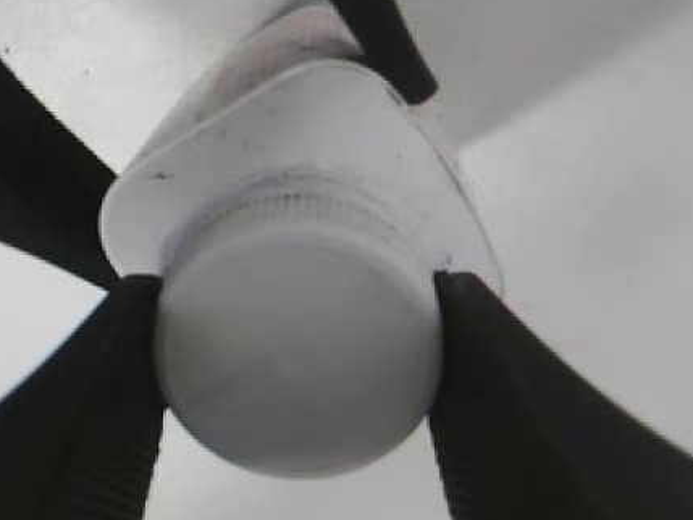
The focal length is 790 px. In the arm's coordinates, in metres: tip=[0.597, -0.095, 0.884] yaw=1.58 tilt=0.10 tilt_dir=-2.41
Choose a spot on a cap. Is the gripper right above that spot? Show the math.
Cap: at (296, 351)
Spot straight below the gripper: (299, 334)
Gap right in the picture ≈ 0.000 m
Gap up in the picture ≈ 0.010 m (measured in the arm's xy plane; from this camera angle, the point appears below the landing spot)
Picture right, in the arm's axes = (cos(yaw), sin(yaw)) = (cos(1.58), sin(1.58)) = (-0.009, 1.000)
Picture up, in the arm's axes = (-sin(yaw), cos(yaw)) = (-1.000, -0.009)
Move = gap right × picture right + gap up × picture up = 0.000 × (-0.009, 1.000) + 0.010 × (-1.000, -0.009) = (-0.010, 0.000) m
New position = tip + move = (0.597, -0.095) + (-0.010, 0.000) = (0.587, -0.095) m
Length of the move = √((-0.010)² + 0.000²) = 0.010 m
Lined up (within 0.02 m)? 0.010 < 0.02, so yes
